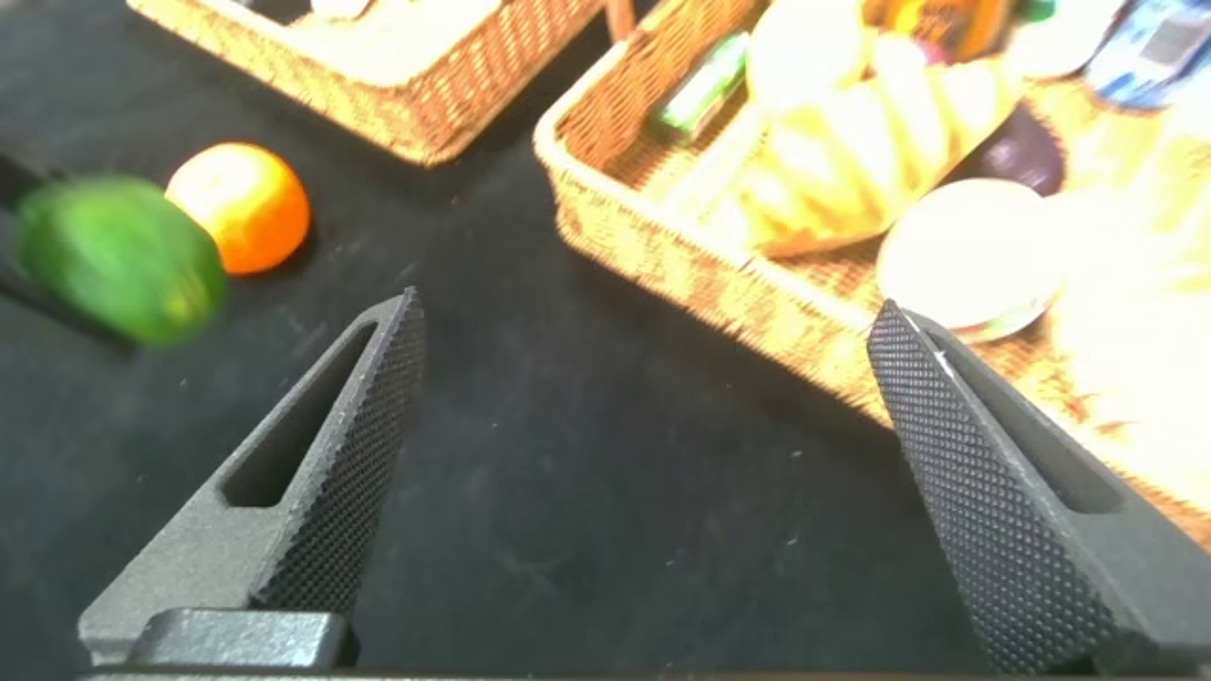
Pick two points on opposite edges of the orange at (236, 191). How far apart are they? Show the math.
Actual span ~ 7.4 cm
Opposite edges: (203, 150), (288, 256)
Apparent span = sqrt((288 - 203)**2 + (256 - 150)**2) = 136 px
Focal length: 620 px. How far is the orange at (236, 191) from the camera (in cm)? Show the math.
Distance = focal length * actual span / apparent span = 620 * 7.4 / 136 = 33.7 cm
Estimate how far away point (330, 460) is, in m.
0.087
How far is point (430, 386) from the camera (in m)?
0.326
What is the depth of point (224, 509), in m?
0.078
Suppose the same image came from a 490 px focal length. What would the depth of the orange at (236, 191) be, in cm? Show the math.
Distance = focal length * actual span / apparent span = 490 * 7.4 / 136 = 26.7 cm
